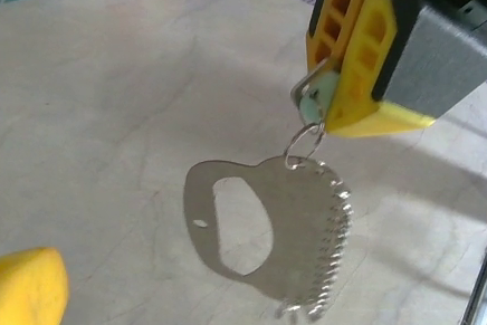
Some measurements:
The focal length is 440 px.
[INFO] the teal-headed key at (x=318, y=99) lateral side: Right
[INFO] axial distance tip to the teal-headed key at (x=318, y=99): 8 cm
